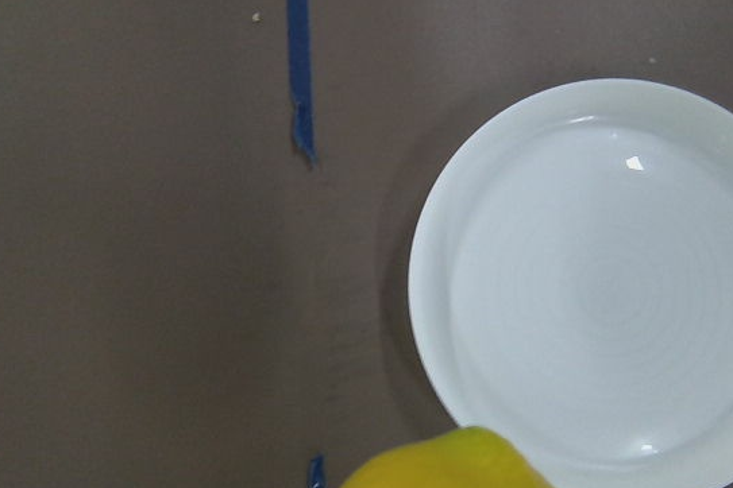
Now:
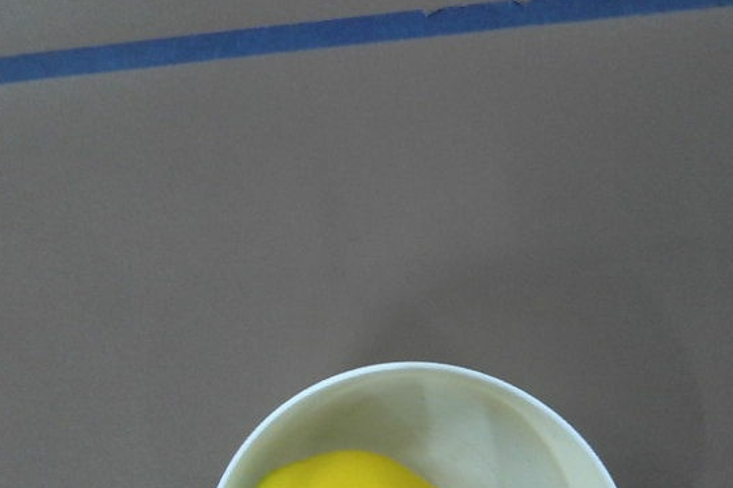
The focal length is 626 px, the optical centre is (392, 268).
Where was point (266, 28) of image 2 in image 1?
out of view
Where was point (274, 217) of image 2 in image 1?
out of view
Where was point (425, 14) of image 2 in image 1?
out of view
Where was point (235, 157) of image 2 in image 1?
out of view
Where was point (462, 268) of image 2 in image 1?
out of view
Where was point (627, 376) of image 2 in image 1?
out of view
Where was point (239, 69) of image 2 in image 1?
out of view
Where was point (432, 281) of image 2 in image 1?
out of view
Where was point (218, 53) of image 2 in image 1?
out of view
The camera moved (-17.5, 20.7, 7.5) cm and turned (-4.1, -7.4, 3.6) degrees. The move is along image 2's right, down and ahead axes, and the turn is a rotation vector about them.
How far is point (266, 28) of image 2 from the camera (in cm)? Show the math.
In image 1: out of view, so can't triangulate
Depth ≈ 22.2 cm
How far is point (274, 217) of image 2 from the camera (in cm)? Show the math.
In image 1: out of view, so can't triangulate
Depth ≈ 22.2 cm
